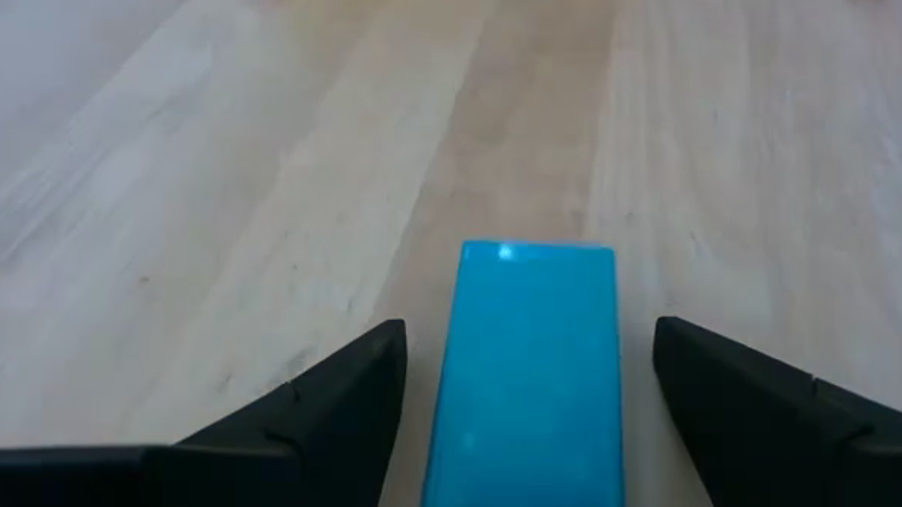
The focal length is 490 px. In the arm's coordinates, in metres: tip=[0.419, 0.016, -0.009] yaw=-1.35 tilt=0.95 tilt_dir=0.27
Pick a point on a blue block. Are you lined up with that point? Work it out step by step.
Blue block: pixel (525, 372)
Going straight down, the gripper lands at: (528, 334)
Offset right in the picture: about -0.001 m
Offset up in the picture: about -0.014 m
Picture right, in the arm's axes = (cos(yaw), sin(yaw)) = (cos(-1.35), sin(-1.35)) = (0.219, -0.976)
Picture up, in the arm's axes = (-sin(yaw), cos(yaw)) = (0.976, 0.219)
Move = offset right * picture right + offset up * picture up = -0.001 * (0.219, -0.976) + (-0.014) * (0.976, 0.219) = (-0.014, -0.002) m
Target = tip + move = (0.419, 0.016) + (-0.014, -0.002) = (0.405, 0.014) m
Length of the move = sqrt((-0.014)^2 + (-0.002)^2) = 0.014 m
Lined up (within 0.02 m)? 0.014 < 0.02, so yes
